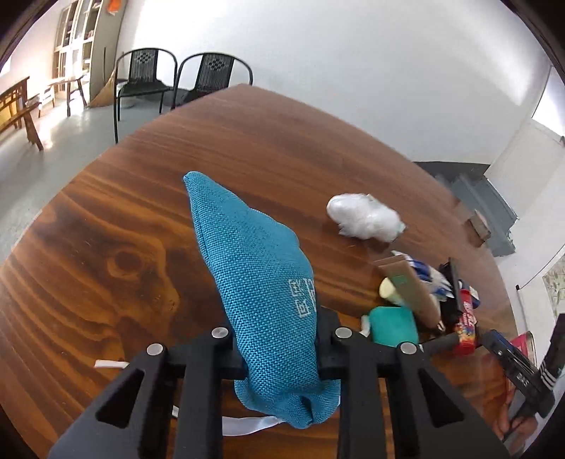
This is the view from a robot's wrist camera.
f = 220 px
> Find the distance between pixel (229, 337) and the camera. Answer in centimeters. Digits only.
7.7
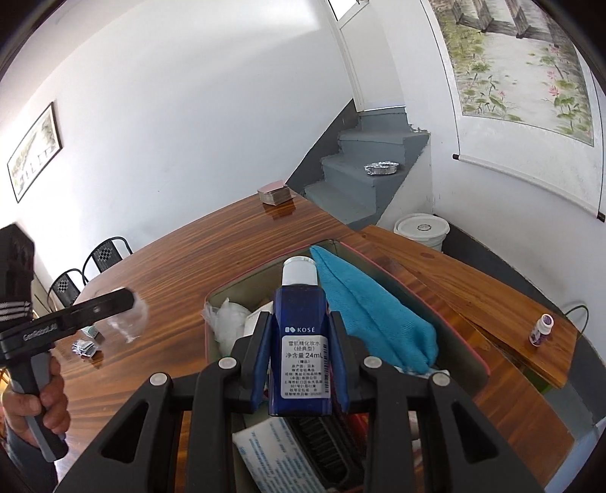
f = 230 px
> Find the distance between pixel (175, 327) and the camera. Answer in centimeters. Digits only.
32.1
